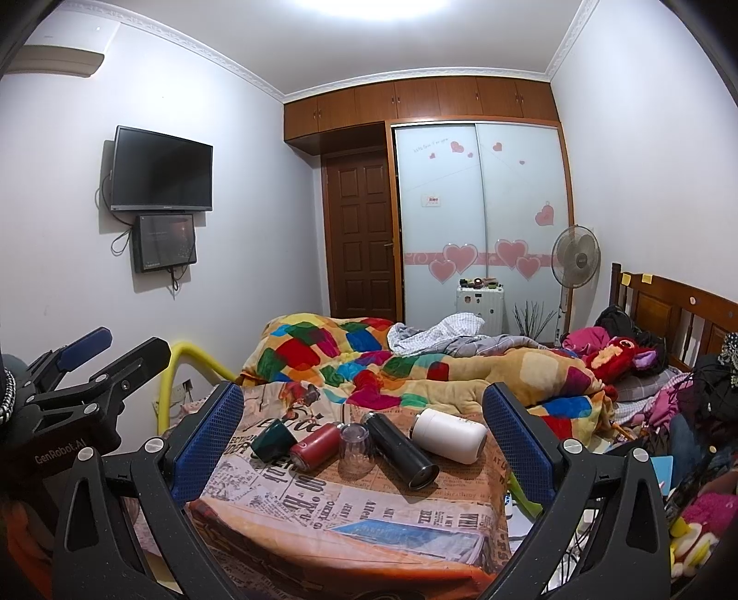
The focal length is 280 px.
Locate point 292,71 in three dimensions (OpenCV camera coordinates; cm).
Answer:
(-57.0, -196.7, 175.6)

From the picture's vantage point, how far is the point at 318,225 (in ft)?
10.327

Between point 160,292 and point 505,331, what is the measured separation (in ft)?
8.139

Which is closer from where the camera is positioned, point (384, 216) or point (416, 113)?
point (416, 113)

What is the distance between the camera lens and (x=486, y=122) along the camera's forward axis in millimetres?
1834

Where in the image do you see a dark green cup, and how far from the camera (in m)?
[273, 439], 0.512 m

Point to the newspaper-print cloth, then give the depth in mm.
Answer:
(351, 508), 392 mm

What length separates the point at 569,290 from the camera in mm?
1865

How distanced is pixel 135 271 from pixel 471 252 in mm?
2314

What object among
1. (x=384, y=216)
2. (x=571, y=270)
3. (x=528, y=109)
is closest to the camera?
(x=571, y=270)

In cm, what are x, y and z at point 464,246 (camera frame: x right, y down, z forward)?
(85.3, -47.8, 217.8)

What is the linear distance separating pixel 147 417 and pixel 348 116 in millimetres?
2704

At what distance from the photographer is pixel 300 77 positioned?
1.892 meters

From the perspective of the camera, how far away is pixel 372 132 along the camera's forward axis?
2.327 m

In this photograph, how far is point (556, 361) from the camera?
2.352 ft

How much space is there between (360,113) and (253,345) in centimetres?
216.6

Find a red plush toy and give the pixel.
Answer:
[618,356]

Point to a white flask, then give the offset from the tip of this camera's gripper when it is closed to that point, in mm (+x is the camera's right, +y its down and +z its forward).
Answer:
(449, 435), offset (160, 199, 330)

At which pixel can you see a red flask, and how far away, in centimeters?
[315, 444], 49.3 centimeters

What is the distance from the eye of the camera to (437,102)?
1.895 m

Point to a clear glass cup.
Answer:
(356, 449)

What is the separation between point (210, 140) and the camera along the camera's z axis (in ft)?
4.856

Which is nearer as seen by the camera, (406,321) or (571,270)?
(571,270)
